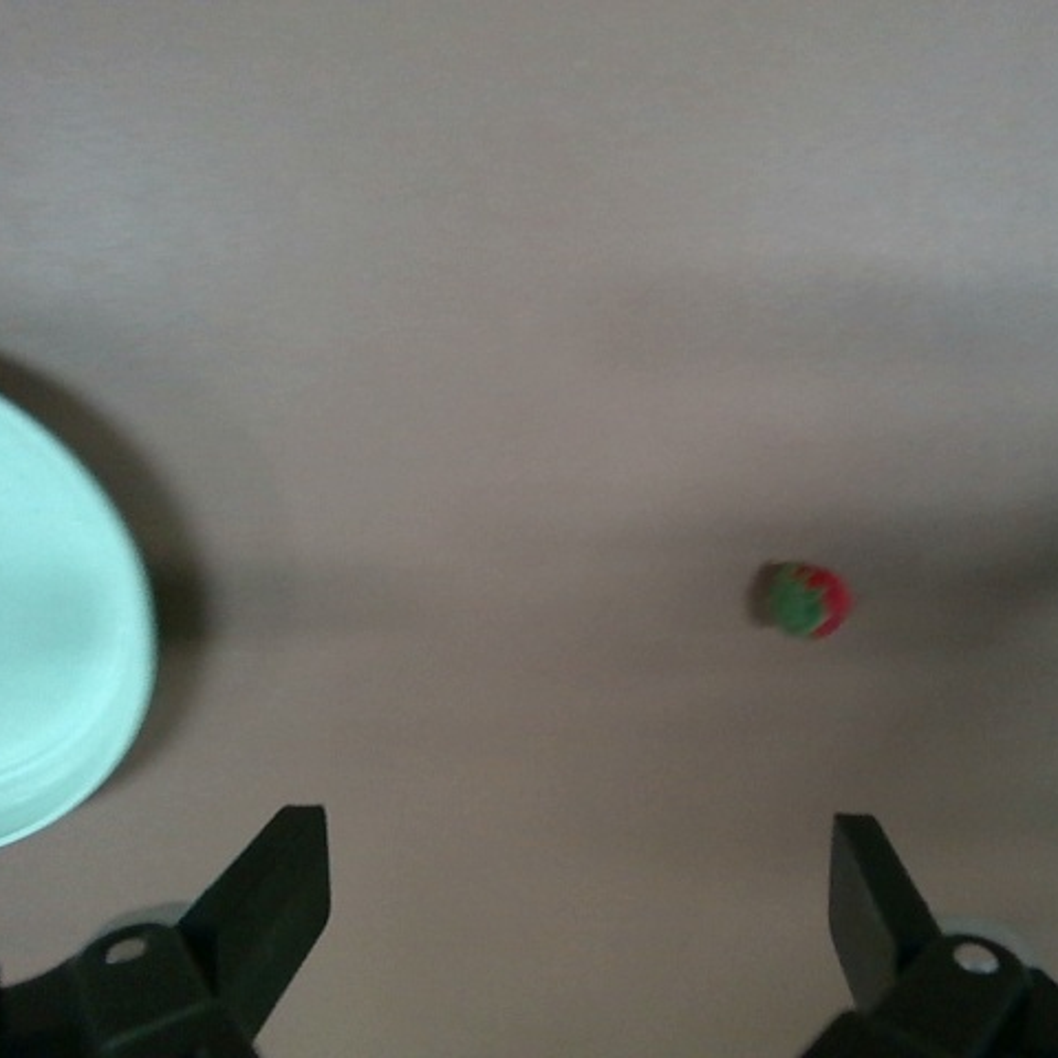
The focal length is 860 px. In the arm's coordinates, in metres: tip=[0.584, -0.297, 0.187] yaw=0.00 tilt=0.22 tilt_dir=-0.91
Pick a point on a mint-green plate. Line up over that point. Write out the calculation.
Mint-green plate: at (38, 611)
Spot straight below the gripper: (543, 571)
Gap right in the image ≈ -0.189 m
Gap up in the image ≈ -0.002 m
Image right, in the arm's axes = (cos(yaw), sin(yaw)) = (cos(0.00), sin(0.00)) = (1.000, 0.000)
Image up, in the arm's axes = (-sin(yaw), cos(yaw)) = (0.000, 1.000)
Move = gap right * image right + gap up * image up = -0.189 * (1.000, 0.000) + (-0.002) * (0.000, 1.000) = (-0.189, -0.002) m
Goal = tip + move = (0.584, -0.297) + (-0.189, -0.002) = (0.395, -0.299) m
Distance to move = sqrt((-0.189)^2 + (-0.002)^2) = 0.189 m
Already lined up (within 0.02 m)? 0.189 >= 0.02, so no
